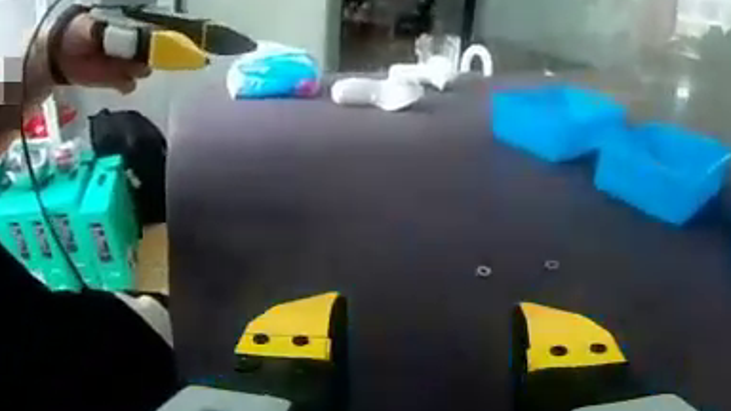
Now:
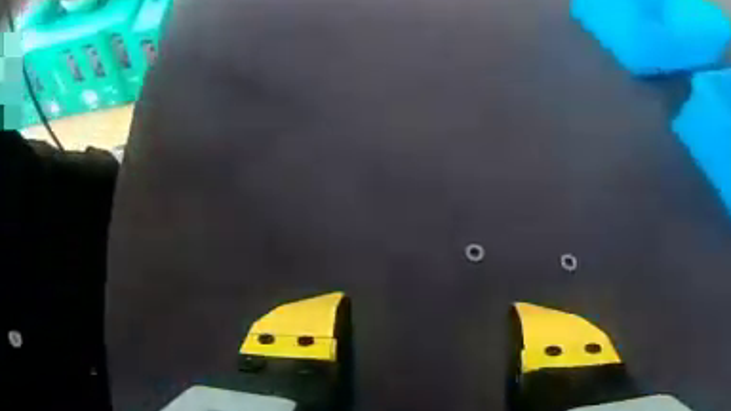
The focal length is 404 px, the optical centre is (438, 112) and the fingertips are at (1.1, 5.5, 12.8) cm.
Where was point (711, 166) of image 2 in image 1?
[632, 196]
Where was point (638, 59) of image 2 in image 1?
[555, 149]
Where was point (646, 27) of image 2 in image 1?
[555, 123]
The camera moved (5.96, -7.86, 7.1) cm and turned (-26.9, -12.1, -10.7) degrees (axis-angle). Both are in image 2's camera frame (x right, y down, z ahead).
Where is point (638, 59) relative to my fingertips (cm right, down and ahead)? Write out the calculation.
Same point in image 1: (555, 149)
Lens distortion: too large to triangulate
Depth ≈ 31.7 cm
Right of the camera ≈ 17.3 cm
Down from the camera ≈ -4.6 cm
Offset = (right, down, depth) − fingertips = (17.3, -4.6, 31.7) − (1.1, 5.5, 12.8) = (16.2, -10.1, 18.9) cm
Would closing now pinch that exact spot? no
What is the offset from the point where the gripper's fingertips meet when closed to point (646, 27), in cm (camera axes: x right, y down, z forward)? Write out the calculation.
Same point in image 1: (555, 123)
Lens distortion: too large to triangulate
Depth ≈ 30.0 cm
Right of the camera ≈ 17.3 cm
Down from the camera ≈ -7.1 cm
Offset = (right, down, depth) − fingertips = (17.3, -7.1, 30.0) − (1.1, 5.5, 12.8) = (16.2, -12.6, 17.2) cm
Would closing now pinch that exact spot? no
